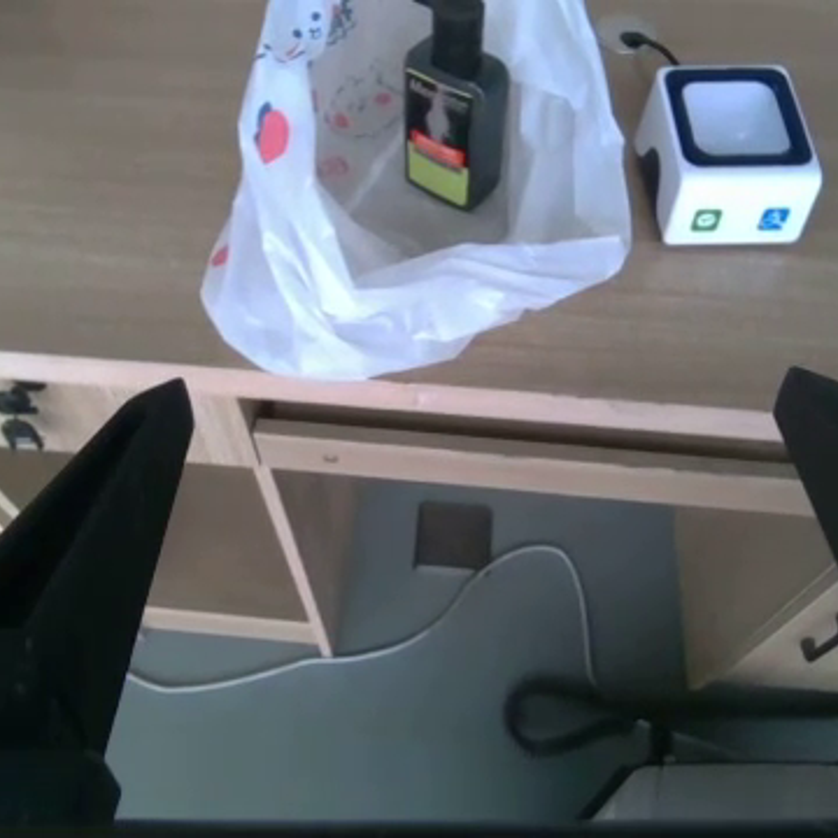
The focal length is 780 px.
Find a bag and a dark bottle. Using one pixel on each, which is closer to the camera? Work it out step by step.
Bag: pixel (359, 278), depth ≈ 38.1 cm
Dark bottle: pixel (452, 73), depth ≈ 47.4 cm
Comparison: 38.1 < 47.4
Answer: bag
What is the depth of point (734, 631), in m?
0.917
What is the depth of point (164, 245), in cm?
53.5
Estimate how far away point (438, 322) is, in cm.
40.3
